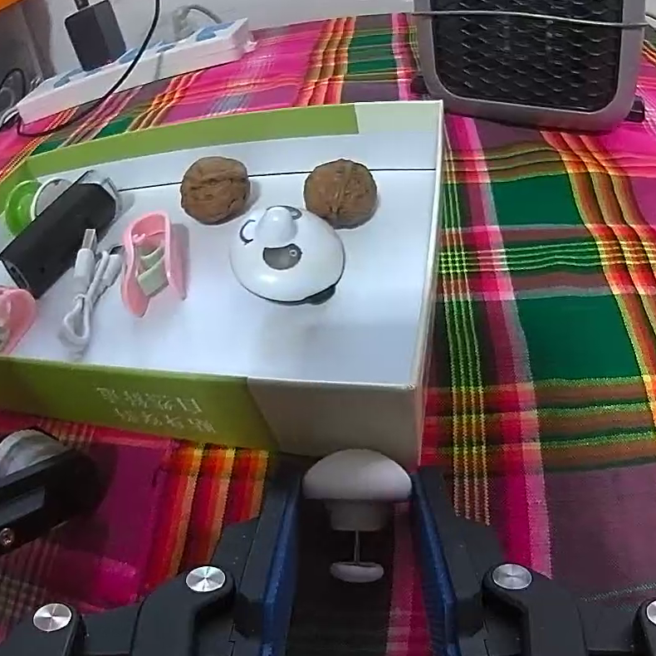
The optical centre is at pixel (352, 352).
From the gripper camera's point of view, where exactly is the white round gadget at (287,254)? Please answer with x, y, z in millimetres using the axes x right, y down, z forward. -21, -33, 167
